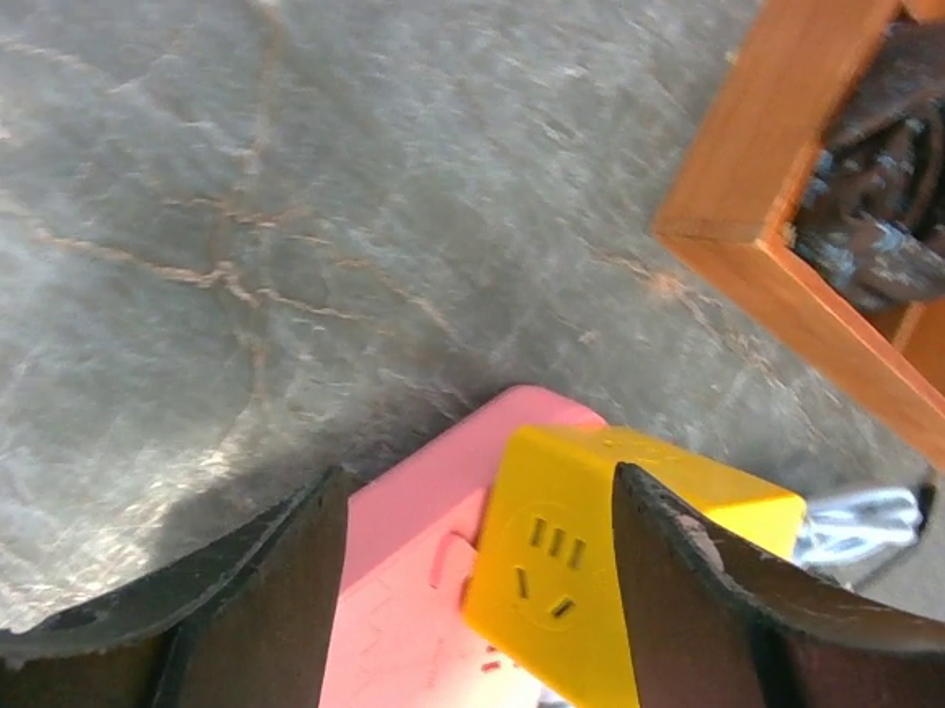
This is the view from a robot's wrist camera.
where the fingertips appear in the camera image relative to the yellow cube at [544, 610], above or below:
above
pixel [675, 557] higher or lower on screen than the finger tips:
lower
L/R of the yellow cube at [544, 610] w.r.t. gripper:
right
